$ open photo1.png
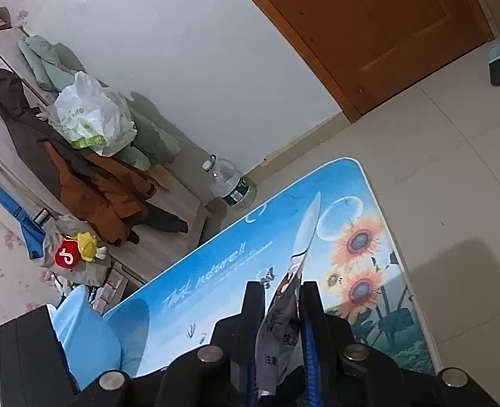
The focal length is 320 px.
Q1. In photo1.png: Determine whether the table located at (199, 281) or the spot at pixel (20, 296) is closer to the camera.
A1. table located at (199, 281)

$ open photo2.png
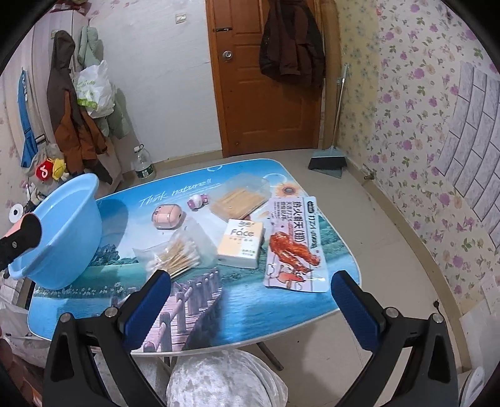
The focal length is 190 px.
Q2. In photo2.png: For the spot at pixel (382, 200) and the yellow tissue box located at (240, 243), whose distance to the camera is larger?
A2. spot at pixel (382, 200)

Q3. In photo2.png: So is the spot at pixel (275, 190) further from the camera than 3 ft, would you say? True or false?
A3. false

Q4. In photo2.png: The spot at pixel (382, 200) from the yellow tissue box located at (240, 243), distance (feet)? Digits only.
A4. 4.0

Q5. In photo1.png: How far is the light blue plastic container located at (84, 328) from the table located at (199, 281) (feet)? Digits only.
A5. 0.5

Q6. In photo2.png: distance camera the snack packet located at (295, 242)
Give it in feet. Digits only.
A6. 0.8

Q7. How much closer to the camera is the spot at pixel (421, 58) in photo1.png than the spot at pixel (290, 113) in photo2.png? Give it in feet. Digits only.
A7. 0.7

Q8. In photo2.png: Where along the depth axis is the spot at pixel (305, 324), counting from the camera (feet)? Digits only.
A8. 0.5

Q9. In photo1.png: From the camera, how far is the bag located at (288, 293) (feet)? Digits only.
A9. 0.4

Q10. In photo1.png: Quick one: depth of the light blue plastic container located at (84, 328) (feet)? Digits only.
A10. 1.1

